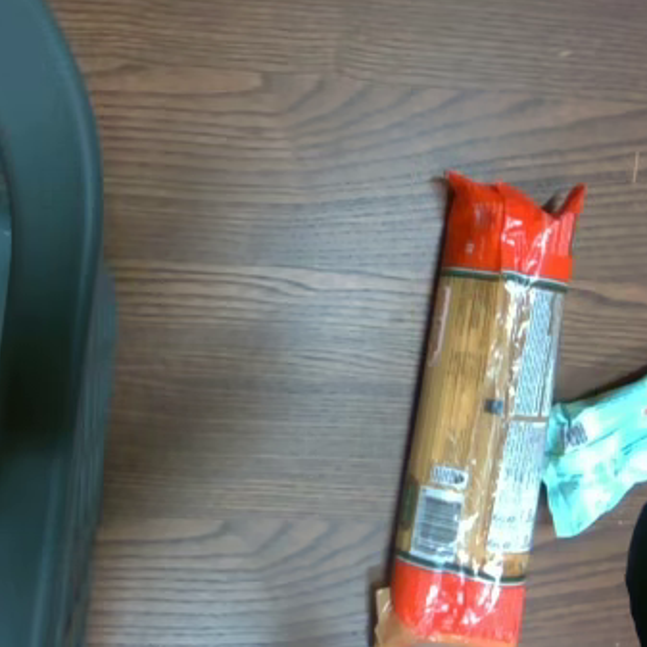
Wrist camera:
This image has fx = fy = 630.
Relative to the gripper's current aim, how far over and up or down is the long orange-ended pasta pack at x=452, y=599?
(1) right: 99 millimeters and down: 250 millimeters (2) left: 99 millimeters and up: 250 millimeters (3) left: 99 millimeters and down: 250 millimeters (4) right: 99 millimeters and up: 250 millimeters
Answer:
(1) right: 99 millimeters and down: 250 millimeters
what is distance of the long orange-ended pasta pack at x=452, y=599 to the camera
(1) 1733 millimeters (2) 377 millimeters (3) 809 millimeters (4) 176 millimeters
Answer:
(2) 377 millimeters
